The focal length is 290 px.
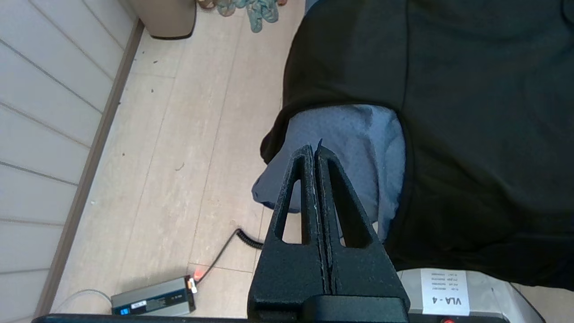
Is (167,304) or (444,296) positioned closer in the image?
(444,296)

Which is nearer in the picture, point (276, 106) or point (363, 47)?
point (363, 47)

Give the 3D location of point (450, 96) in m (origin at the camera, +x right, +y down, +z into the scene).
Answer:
(0.212, -0.091, 0.377)

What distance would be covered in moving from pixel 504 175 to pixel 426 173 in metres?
0.10

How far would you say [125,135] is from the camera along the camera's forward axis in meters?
1.06

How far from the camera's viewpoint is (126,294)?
888mm

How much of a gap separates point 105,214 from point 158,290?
0.34 m

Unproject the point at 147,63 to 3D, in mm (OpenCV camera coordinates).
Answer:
(-540, -394, 1117)

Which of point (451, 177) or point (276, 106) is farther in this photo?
point (276, 106)

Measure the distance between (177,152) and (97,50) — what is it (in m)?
0.42

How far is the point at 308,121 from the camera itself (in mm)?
406

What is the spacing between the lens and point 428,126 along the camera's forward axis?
0.37 meters

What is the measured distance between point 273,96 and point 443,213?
77.8cm

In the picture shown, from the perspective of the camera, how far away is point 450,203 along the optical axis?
379mm

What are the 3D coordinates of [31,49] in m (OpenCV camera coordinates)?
(-0.680, -0.311, 0.770)

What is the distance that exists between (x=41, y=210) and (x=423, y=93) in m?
1.10

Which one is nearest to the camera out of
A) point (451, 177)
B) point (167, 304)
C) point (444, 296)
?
point (451, 177)

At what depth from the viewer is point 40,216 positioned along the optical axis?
89.5 cm

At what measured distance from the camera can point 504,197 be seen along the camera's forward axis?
0.37 meters

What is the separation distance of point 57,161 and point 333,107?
950 millimetres

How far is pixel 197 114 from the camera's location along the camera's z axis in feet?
3.47

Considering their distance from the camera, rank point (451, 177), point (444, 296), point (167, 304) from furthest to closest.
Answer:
point (167, 304) → point (444, 296) → point (451, 177)

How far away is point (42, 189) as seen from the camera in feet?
2.90
